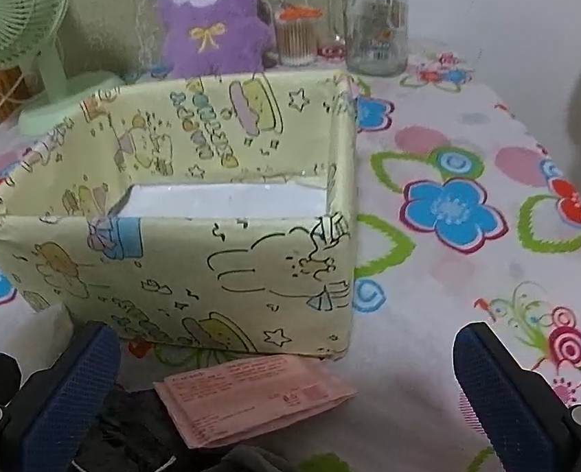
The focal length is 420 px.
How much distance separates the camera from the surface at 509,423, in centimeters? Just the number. 8.0
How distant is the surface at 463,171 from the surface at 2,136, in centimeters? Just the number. 60.5
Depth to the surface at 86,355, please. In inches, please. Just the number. 3.7
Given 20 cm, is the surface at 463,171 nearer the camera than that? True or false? False
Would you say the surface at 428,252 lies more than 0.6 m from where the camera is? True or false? False
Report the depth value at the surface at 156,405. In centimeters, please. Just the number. 16.0
